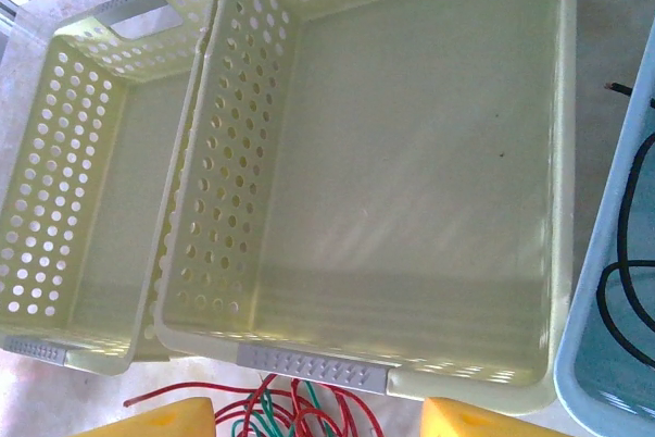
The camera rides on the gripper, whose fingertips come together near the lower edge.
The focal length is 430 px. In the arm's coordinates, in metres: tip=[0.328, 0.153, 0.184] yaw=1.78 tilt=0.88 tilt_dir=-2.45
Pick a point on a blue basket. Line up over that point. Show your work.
Blue basket: at (627, 416)
Going straight down, the gripper lands at: (463, 400)
Gap right in the image: about 0.066 m
Gap up in the image: about -0.003 m
Image right, in the arm's axes = (cos(yaw), sin(yaw)) = (cos(1.78), sin(1.78)) = (-0.208, 0.978)
Image up, in the arm's axes = (-sin(yaw), cos(yaw)) = (-0.978, -0.208)
Move = gap right * image right + gap up * image up = 0.066 * (-0.208, 0.978) + (-0.003) * (-0.978, -0.208) = (-0.011, 0.065) m
Target = tip + move = (0.328, 0.153) + (-0.011, 0.065) = (0.317, 0.218) m
Distance to move = sqrt((-0.011)^2 + 0.065^2) = 0.066 m
Lined up to begin with (within 0.02 m)? 0.066 >= 0.02, so no
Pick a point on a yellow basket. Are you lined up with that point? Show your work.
Yellow basket: at (369, 239)
Going straight down, the gripper lands at: (463, 400)
Gap right in the image: about -0.050 m
Gap up in the image: about 0.102 m
Image right, in the arm's axes = (cos(yaw), sin(yaw)) = (cos(1.78), sin(1.78)) = (-0.208, 0.978)
Image up, in the arm's axes = (-sin(yaw), cos(yaw)) = (-0.978, -0.208)
Move = gap right * image right + gap up * image up = -0.050 * (-0.208, 0.978) + 0.102 * (-0.978, -0.208) = (-0.089, -0.070) m
Target = tip + move = (0.328, 0.153) + (-0.089, -0.070) = (0.239, 0.083) m
Distance to move = sqrt((-0.089)^2 + (-0.070)^2) = 0.113 m
Lined up (within 0.02 m)? 0.113 >= 0.02, so no
